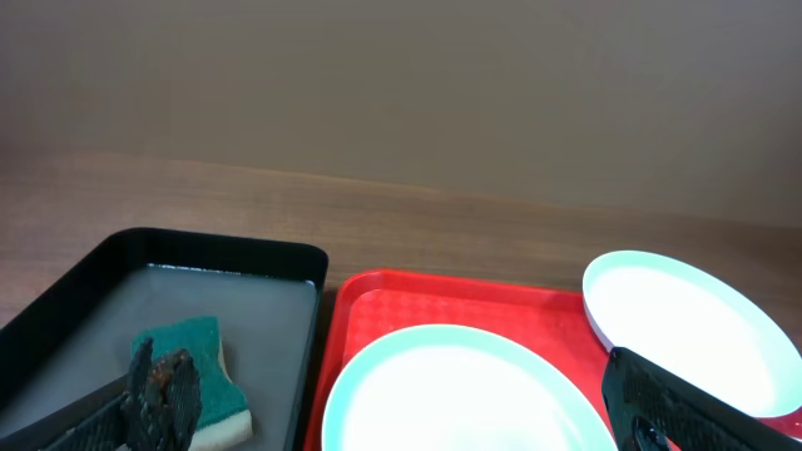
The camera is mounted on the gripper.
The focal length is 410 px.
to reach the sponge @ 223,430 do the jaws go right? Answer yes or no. No
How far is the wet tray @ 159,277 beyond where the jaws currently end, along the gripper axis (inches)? 8.8
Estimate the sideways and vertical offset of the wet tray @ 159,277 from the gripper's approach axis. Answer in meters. 0.209 to the left, 0.121 down
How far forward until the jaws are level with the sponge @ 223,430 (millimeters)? 79
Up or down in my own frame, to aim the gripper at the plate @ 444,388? down
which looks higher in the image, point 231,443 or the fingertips The fingertips
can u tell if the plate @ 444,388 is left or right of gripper right
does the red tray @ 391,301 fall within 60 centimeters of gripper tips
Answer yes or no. Yes
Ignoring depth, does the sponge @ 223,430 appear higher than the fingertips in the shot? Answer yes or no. No
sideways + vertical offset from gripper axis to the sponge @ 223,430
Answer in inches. 3.9 to the left, 5.0 down
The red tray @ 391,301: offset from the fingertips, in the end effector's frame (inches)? 0.4 to the left, 6.0 down, 9.2 forward
